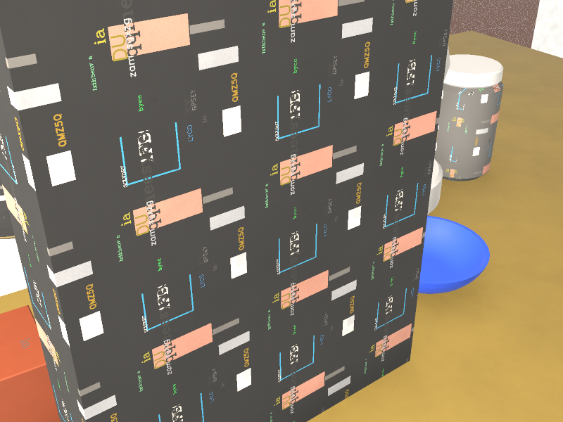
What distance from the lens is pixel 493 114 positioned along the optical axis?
2.212 feet

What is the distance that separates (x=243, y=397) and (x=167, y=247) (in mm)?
120

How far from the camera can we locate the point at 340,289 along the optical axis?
387 mm

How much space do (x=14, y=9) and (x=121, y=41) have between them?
39mm

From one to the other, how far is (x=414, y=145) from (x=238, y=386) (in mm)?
166

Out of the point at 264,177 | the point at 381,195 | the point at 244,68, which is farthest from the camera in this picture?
the point at 381,195

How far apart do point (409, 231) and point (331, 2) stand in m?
0.16

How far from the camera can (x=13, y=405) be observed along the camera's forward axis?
390 mm

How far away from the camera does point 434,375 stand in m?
0.46

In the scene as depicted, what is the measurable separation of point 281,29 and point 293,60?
0.053ft

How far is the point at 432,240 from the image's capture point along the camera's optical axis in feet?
1.93

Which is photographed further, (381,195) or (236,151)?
(381,195)

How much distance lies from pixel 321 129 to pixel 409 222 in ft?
0.35

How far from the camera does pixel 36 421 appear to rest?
0.40 m

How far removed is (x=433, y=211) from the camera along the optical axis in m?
0.65

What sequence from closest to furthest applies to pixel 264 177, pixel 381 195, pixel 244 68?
pixel 244 68 → pixel 264 177 → pixel 381 195

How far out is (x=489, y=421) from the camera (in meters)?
0.42

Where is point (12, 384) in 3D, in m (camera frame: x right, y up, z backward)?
(-0.156, -0.100, -0.383)

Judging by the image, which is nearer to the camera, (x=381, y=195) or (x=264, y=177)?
(x=264, y=177)

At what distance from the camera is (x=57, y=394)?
13.95 inches

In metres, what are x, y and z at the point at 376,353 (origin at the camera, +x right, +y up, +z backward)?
(0.063, -0.094, -0.439)

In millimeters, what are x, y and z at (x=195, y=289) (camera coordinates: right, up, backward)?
(-41, -38, -318)
